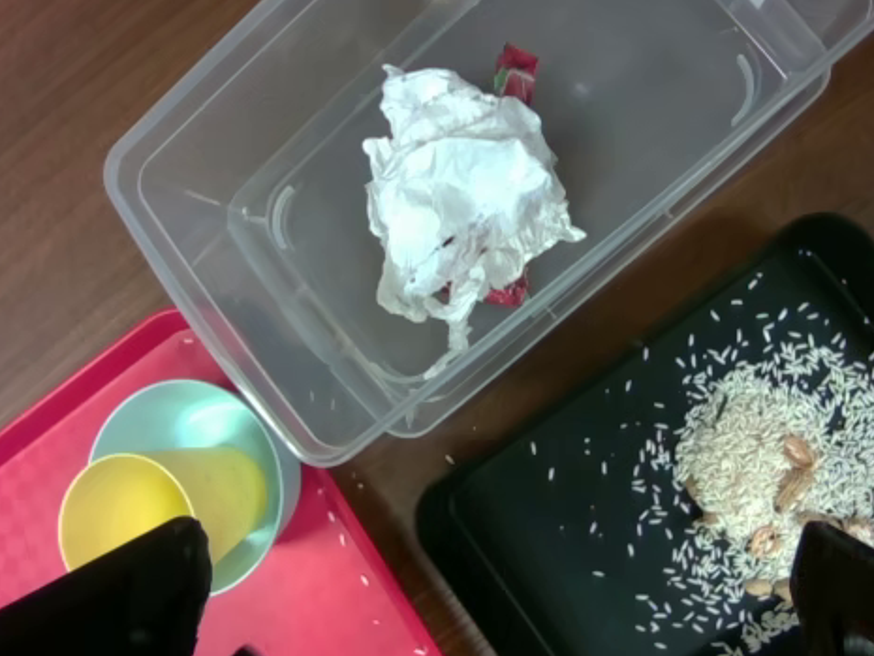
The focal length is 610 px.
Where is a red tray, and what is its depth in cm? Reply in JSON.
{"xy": [320, 609], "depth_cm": 36.5}
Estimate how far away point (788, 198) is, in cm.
33.5
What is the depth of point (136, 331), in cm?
37.5
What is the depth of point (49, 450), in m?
0.40
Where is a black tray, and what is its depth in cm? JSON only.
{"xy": [515, 551], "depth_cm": 34.9}
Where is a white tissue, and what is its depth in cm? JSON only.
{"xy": [465, 188], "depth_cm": 31.2}
